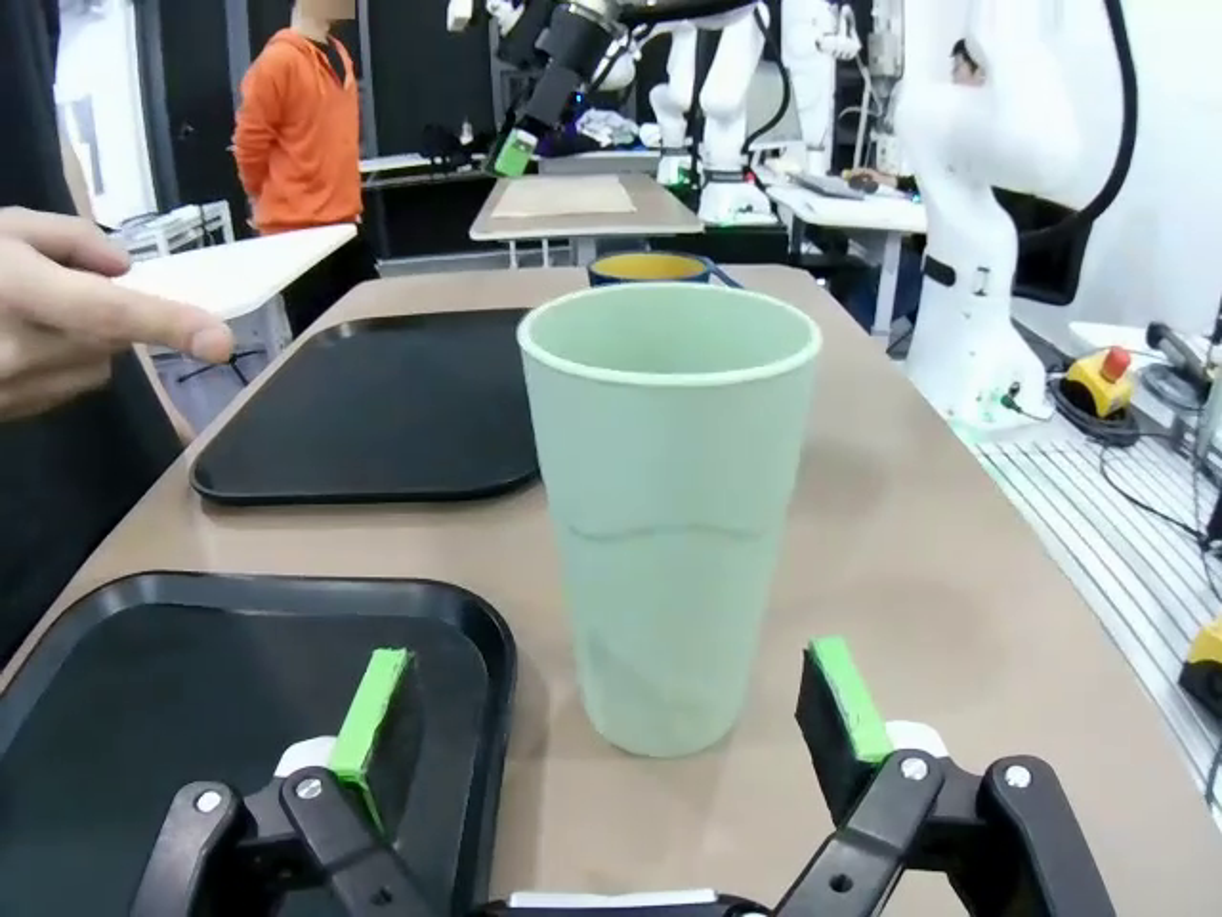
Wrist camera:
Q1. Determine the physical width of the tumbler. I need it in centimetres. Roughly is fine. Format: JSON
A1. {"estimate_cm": 7}

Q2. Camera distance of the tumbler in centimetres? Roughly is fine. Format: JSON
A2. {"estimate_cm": 18}

